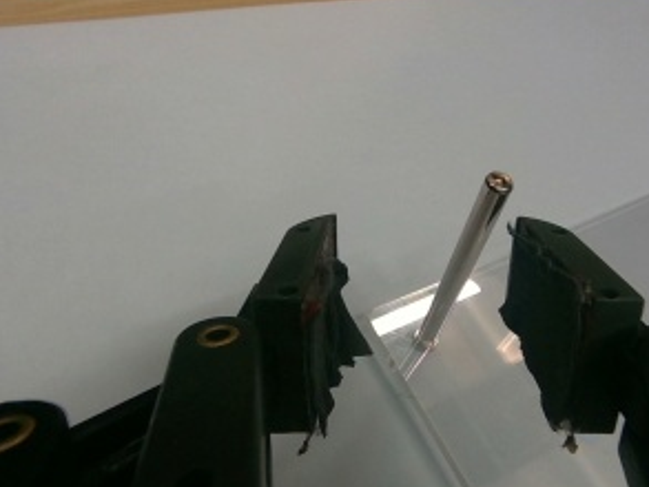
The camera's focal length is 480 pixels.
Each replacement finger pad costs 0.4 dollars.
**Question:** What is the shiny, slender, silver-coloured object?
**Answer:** It is a thin metal rod or pin.

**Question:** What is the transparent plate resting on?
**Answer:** A pale grey or white surface

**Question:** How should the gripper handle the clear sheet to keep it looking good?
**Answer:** Hold it gently by its edges so it doesn't get scratched.

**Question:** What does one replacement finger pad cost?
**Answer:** One replacement finger pad costs 0.4 dollars.

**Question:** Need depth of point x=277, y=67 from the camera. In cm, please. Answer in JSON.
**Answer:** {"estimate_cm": 23.4}

